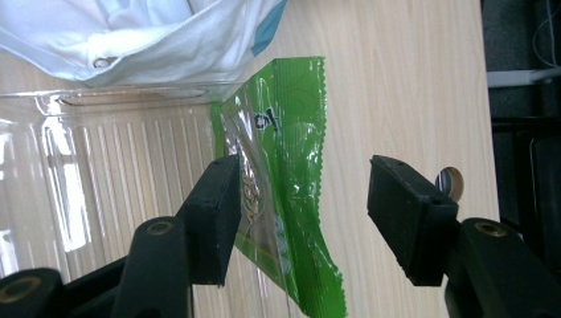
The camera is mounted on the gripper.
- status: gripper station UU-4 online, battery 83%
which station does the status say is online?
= station UU-4
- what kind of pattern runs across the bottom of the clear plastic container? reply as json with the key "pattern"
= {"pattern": "parallel ridges"}
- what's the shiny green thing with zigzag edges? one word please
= packet
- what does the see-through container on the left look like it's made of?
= clear plastic
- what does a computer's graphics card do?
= it handles drawing images and video so they can be shown on a screen.
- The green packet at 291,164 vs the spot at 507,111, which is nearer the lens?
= green packet at 291,164
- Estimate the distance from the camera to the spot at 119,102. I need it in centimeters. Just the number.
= 22.6
